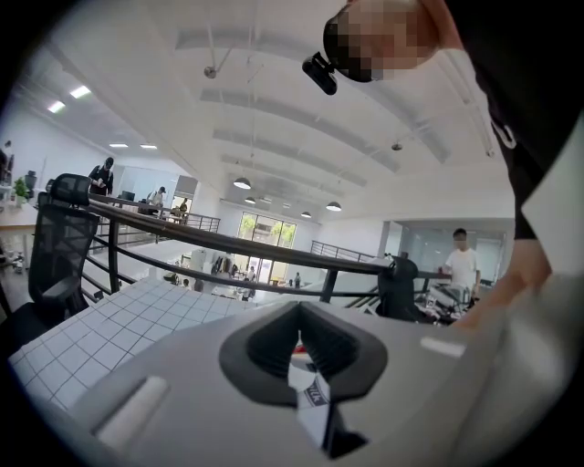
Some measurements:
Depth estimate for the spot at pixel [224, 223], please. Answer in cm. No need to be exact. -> Around 595 cm.
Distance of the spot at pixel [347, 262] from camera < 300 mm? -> no
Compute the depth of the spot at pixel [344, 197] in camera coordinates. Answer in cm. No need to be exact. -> Roughly 573 cm.
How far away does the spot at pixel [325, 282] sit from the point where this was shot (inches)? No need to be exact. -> Somewhere near 32 in.
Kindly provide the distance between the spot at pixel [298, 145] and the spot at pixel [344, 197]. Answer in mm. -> Somewhere around 3077 mm.
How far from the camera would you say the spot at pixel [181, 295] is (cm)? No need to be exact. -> Somewhere near 44 cm.
